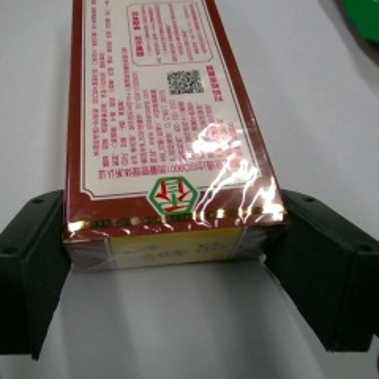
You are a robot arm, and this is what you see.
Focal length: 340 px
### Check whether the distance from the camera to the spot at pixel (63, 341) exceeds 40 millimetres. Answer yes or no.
Yes.

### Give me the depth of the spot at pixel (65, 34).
I'd estimate 165 millimetres.

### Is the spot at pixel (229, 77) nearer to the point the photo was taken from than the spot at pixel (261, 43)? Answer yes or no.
Yes.

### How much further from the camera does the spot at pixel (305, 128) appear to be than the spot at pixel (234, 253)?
It's 37 millimetres deeper.

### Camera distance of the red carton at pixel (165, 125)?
Depth: 90 millimetres.

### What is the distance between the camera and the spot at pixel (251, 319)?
I'd estimate 106 millimetres.

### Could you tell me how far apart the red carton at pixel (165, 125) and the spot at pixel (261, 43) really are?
~106 millimetres

